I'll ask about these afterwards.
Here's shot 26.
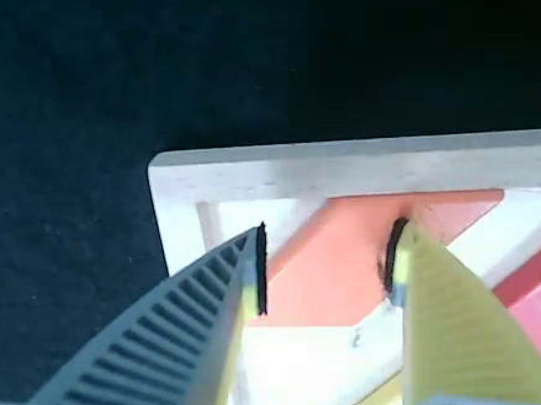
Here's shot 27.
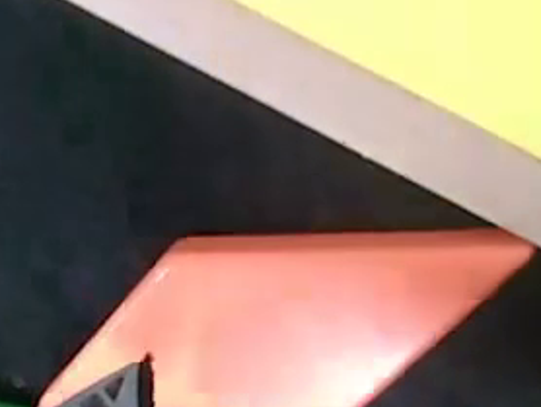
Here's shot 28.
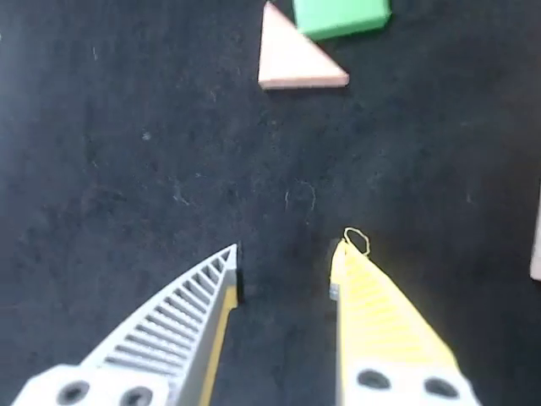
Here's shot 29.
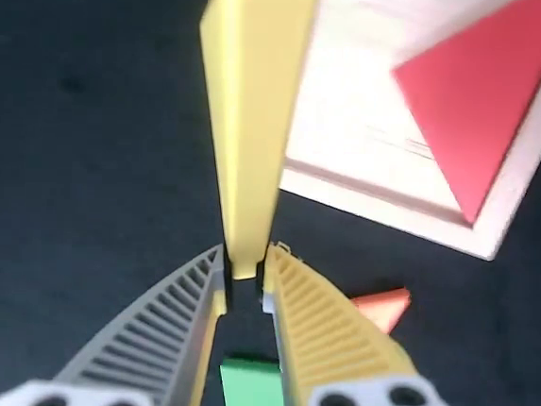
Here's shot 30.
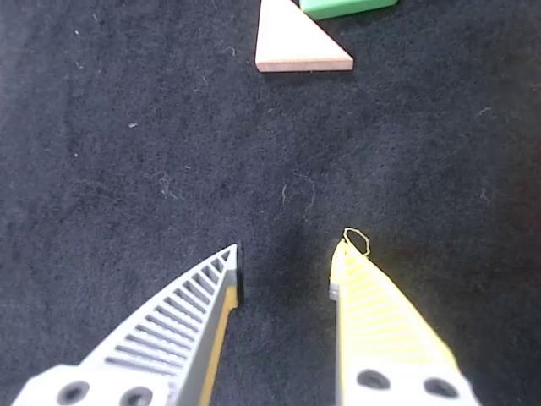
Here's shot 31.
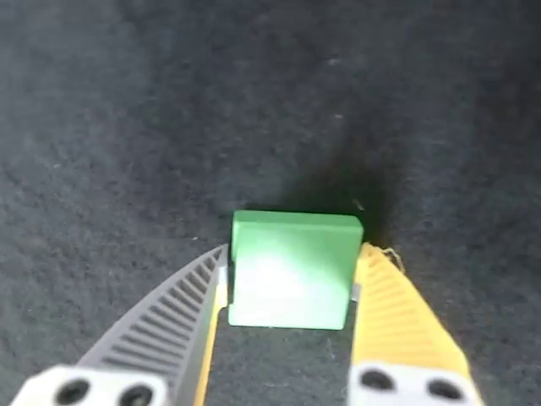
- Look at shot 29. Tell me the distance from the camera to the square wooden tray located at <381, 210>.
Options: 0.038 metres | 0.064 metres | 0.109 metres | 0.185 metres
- 0.185 metres
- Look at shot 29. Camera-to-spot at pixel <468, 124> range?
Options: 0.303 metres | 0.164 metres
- 0.164 metres
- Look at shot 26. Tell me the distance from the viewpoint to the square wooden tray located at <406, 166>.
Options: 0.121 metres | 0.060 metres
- 0.121 metres
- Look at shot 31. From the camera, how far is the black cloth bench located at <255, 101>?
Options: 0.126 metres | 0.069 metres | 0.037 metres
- 0.126 metres
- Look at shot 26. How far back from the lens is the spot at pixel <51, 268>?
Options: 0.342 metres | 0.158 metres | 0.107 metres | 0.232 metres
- 0.158 metres
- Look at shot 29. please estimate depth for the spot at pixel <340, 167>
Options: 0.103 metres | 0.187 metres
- 0.187 metres
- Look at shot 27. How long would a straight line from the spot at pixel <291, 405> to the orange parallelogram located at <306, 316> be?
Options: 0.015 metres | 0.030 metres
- 0.015 metres
